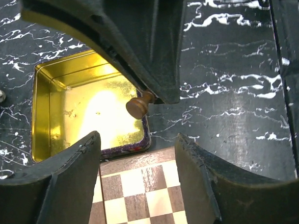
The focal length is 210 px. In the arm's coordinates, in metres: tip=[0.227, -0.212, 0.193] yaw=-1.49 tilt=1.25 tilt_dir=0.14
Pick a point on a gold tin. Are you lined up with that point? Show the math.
Gold tin: at (41, 114)
Where the gripper would land, going straight down: (159, 163)
Offset right in the picture: about -0.192 m
Offset up in the picture: about 0.083 m
Picture right, in the arm's axes = (cos(yaw), sin(yaw)) = (cos(-1.49), sin(-1.49)) = (0.081, -0.997)
Picture up, in the arm's axes = (-sin(yaw), cos(yaw)) = (0.997, 0.081)
Move = offset right * picture right + offset up * picture up = -0.192 * (0.081, -0.997) + 0.083 * (0.997, 0.081) = (0.067, 0.198) m
New position = tip + move = (0.227, -0.212) + (0.067, 0.198) = (0.294, -0.014) m
Distance to move = sqrt(0.067^2 + 0.198^2) = 0.209 m
Lined up (within 0.02 m)? 0.209 >= 0.02, so no
